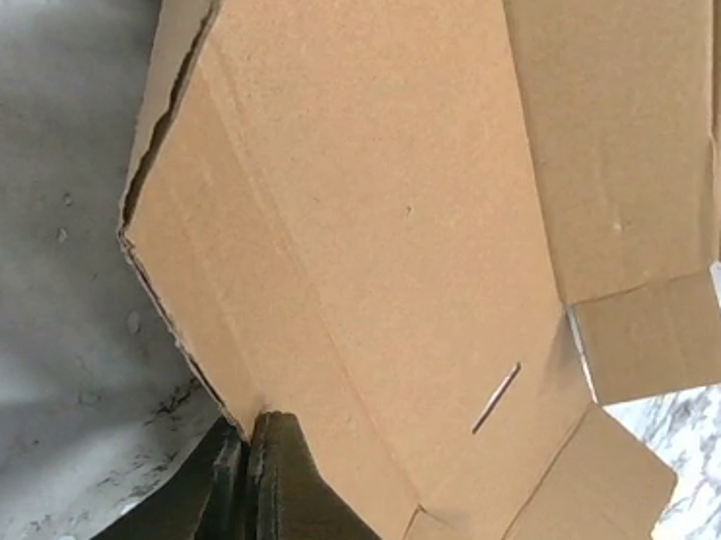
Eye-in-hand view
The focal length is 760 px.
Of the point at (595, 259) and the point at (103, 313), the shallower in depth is the point at (103, 313).
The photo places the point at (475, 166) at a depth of 0.214 meters.
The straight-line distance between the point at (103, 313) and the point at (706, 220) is 0.183 meters.
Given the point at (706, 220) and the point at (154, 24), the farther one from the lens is the point at (706, 220).
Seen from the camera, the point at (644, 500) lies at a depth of 0.286 meters.
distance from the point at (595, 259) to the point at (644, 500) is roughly 0.099 meters
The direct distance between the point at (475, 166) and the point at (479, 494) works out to 0.115 meters.
